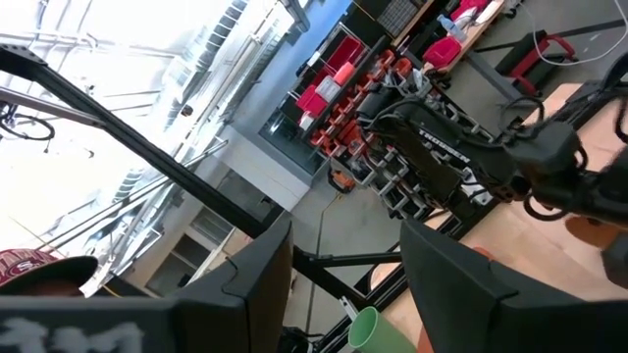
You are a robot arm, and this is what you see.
Of the point at 144,276 and the point at 453,305, the camera is farther from the point at 144,276.
Of the point at 456,37 and the point at 41,167, the one farther from the camera is the point at 41,167.
The point at 338,146 has a depth from the camera of two hundred forty-six centimetres.
Along the camera's viewing axis, the point at 496,76 is two hundred thirty-three centimetres out.
Measured in 3D, the distance from the point at 496,76 to the point at 360,134 is one hundred eight centimetres.
